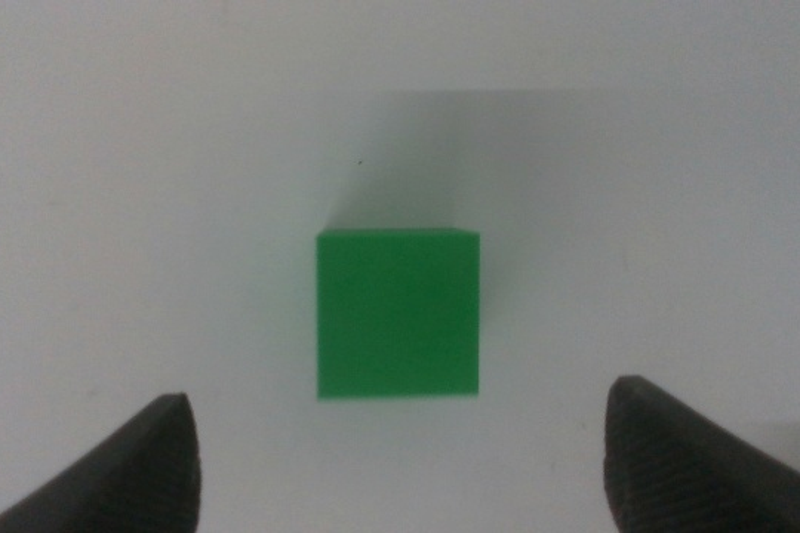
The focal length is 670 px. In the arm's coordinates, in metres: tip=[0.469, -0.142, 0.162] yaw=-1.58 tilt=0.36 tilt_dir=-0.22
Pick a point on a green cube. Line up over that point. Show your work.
Green cube: at (397, 314)
Spot straight below the gripper: (385, 362)
Gap right in the image ≈ 0.005 m
Gap up in the image ≈ 0.014 m
Image right, in the arm's axes = (cos(yaw), sin(yaw)) = (cos(-1.58), sin(-1.58)) = (-0.009, -1.000)
Image up, in the arm's axes = (-sin(yaw), cos(yaw)) = (1.000, -0.009)
Move = gap right · image right + gap up · image up = 0.005 · (-0.009, -1.000) + 0.014 · (1.000, -0.009) = (0.014, -0.005) m
Goal = tip + move = (0.469, -0.142) + (0.014, -0.005) = (0.483, -0.147) m
Distance to move = √(0.014² + (-0.005)²) = 0.015 m
Lined up to begin with (within 0.02 m)? 0.015 < 0.02, so yes
